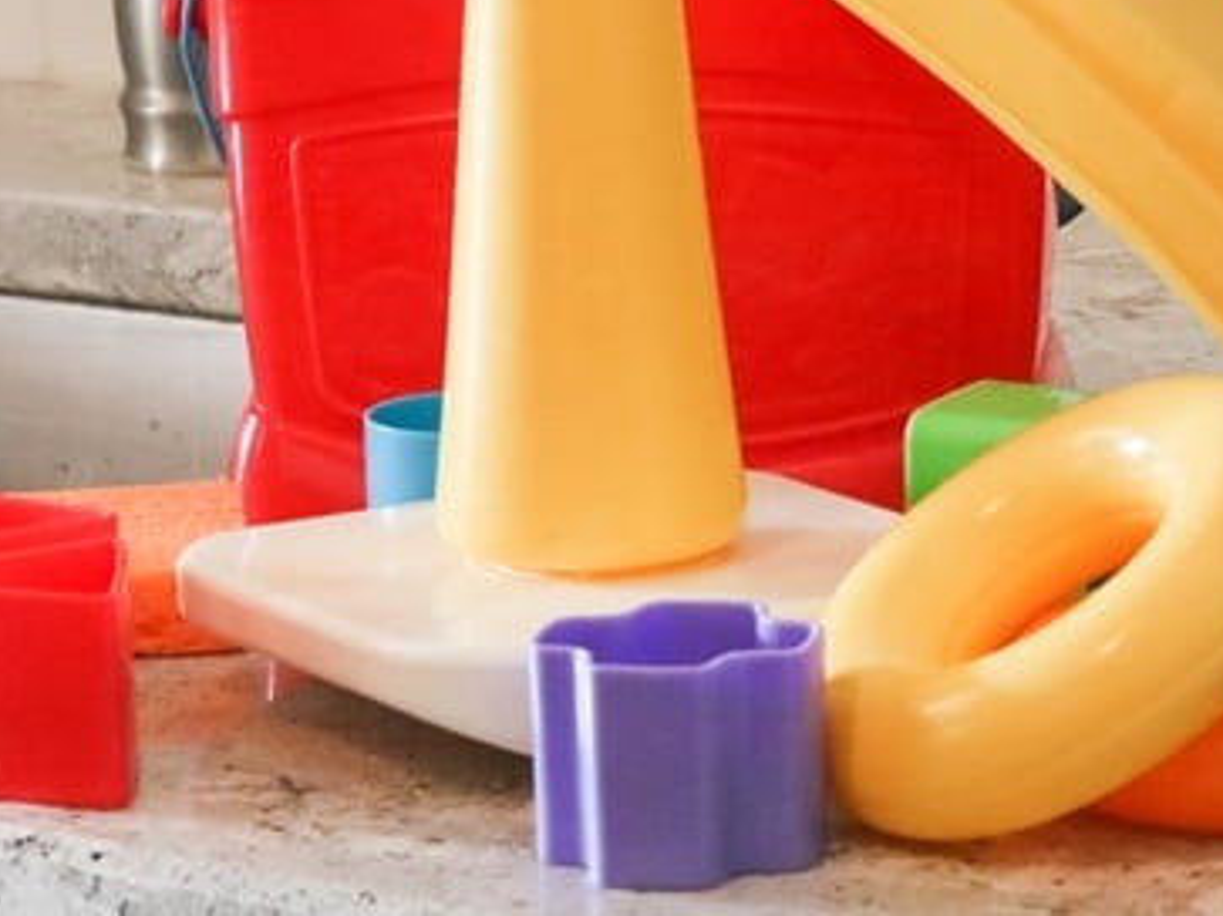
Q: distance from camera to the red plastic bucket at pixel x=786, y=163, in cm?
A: 132.2
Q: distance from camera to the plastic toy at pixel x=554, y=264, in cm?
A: 120.9
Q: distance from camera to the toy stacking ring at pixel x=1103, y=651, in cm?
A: 111.6
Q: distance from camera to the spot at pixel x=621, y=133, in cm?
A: 121.3
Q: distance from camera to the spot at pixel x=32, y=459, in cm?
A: 167.9
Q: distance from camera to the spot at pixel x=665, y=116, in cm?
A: 121.9
